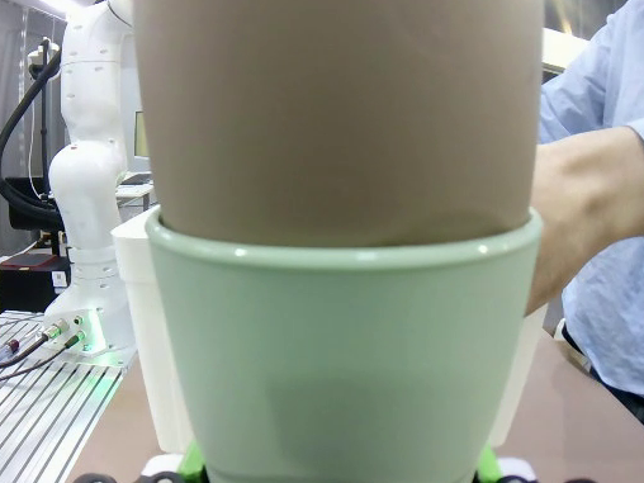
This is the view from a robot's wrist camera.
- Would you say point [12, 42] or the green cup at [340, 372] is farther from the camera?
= point [12, 42]
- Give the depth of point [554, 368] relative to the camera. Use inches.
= 21.4
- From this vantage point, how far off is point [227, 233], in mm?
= 65
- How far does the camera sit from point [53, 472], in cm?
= 47.1
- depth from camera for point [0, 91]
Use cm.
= 368.2
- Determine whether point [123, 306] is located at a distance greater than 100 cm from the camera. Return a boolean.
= False
